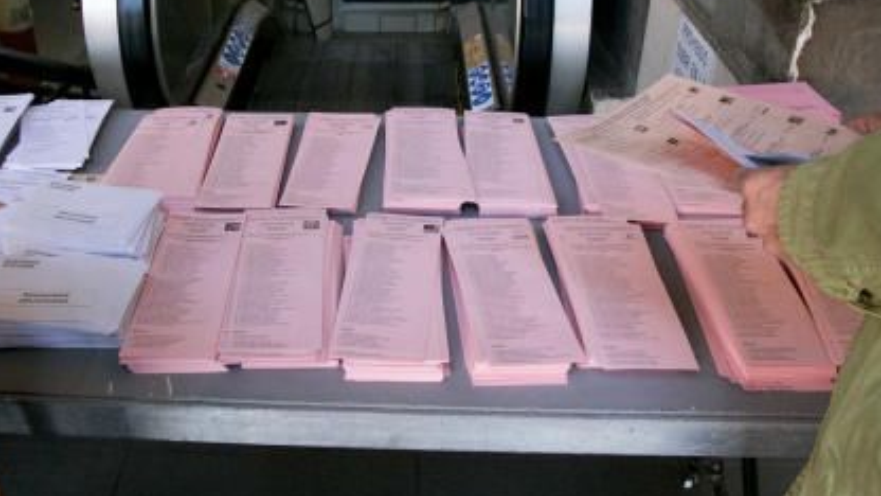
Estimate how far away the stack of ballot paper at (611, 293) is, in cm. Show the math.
Endpoints: (596, 217), (643, 371)
Physical size ≈ 24.5 cm
Apparent size = √((643 - 596)² + (371 - 217)²) = 161 px
Focal length ≈ 1000 px
Depth = focal length × physical size / apparent size = 1000 × 24.5 / 161 = 152.2 cm
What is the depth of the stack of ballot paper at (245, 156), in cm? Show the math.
Endpoints: (196, 205), (294, 117)
Physical size ≈ 25.1 cm
Apparent size = √((294 - 196)² + (205 - 117)²) = 132 px
Depth = focal length × physical size / apparent size = 1000 × 25.1 / 132 = 190.2 cm
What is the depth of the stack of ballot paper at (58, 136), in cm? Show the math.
Endpoints: (4, 167), (112, 101)
Physical size ≈ 25.0 cm
Apparent size = √((112 - 4)² + (167 - 101)²) = 127 px
Depth = focal length × physical size / apparent size = 1000 × 25.0 / 127 = 196.9 cm
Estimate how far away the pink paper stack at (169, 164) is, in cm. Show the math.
Endpoints: (207, 108), (170, 208)
Physical size ≈ 20.6 cm
Apparent size = √((207 - 170)² + (208 - 108)²) = 107 px
Depth = focal length × physical size / apparent size = 1000 × 20.6 / 107 = 192.5 cm
